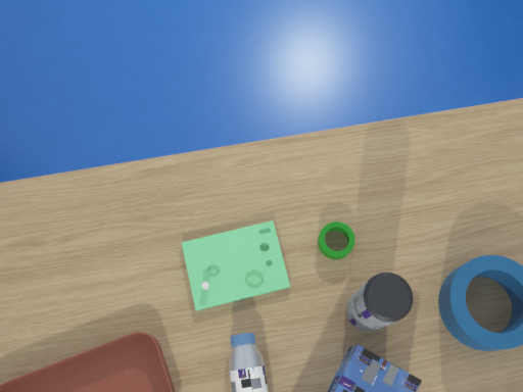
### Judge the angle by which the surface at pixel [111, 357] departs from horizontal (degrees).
0 degrees

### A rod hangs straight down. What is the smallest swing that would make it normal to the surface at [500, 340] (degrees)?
0 degrees

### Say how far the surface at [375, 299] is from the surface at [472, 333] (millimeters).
159 millimetres

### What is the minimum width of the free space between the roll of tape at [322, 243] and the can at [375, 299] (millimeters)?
47 millimetres

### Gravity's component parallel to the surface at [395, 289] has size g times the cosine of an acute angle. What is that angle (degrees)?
90 degrees

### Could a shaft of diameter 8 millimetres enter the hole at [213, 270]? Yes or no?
yes

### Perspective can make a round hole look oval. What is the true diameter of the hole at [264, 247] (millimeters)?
13 millimetres

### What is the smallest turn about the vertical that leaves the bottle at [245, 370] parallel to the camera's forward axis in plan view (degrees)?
9 degrees

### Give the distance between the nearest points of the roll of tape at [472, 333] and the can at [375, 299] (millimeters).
67 millimetres

